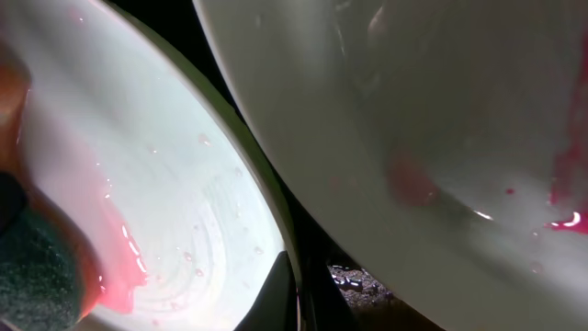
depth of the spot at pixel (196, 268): 119 millimetres
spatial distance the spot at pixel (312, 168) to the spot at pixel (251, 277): 52 millimetres
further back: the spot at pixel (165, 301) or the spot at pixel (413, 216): the spot at pixel (165, 301)
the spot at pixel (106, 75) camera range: 95 millimetres
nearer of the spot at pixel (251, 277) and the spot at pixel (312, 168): the spot at pixel (312, 168)
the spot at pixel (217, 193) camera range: 101 millimetres
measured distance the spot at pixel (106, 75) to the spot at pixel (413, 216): 103 millimetres
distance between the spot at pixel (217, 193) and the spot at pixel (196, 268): 39 millimetres
